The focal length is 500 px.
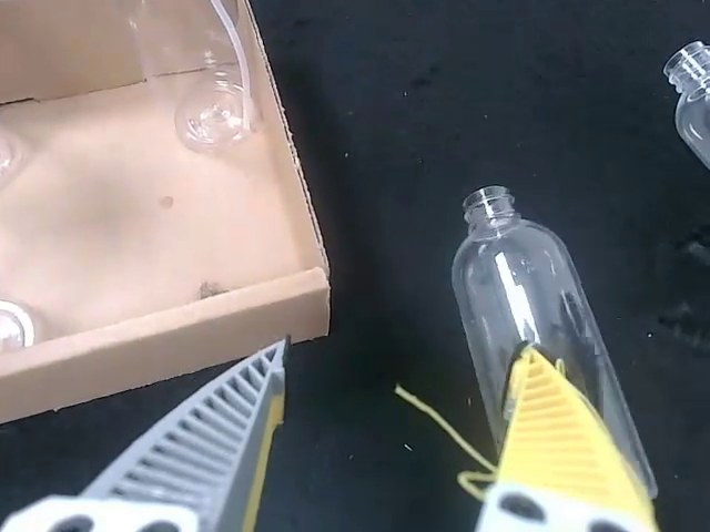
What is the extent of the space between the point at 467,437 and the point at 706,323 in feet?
0.347

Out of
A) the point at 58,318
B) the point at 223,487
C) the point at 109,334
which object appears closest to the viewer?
the point at 223,487

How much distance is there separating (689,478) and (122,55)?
0.286 meters

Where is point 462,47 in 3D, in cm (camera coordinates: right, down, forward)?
(6.0, -10.6, 25.4)

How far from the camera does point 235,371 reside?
0.110 metres

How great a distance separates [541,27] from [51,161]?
0.248m

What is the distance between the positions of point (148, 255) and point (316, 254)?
8.3 cm

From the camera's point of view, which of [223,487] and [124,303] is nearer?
[223,487]

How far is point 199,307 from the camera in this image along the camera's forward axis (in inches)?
5.88

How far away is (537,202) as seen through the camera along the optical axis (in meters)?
0.219

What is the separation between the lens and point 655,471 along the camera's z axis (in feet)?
0.579

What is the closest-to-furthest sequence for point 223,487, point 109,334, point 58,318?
point 223,487, point 109,334, point 58,318

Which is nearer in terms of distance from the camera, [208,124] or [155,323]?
[155,323]

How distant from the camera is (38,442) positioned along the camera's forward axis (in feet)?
0.605

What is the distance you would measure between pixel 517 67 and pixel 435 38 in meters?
0.043

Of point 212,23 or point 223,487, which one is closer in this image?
point 223,487

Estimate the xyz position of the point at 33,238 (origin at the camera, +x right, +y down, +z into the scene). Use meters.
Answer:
(-0.132, -0.009, 0.217)

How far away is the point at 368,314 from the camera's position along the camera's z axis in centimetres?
20.0

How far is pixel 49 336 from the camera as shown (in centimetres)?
20.0

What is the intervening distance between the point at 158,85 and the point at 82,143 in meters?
0.045

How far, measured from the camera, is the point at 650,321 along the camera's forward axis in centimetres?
19.7

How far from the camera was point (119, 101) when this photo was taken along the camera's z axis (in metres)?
0.246

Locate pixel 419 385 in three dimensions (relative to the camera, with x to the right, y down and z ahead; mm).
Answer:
(29, 47, 189)
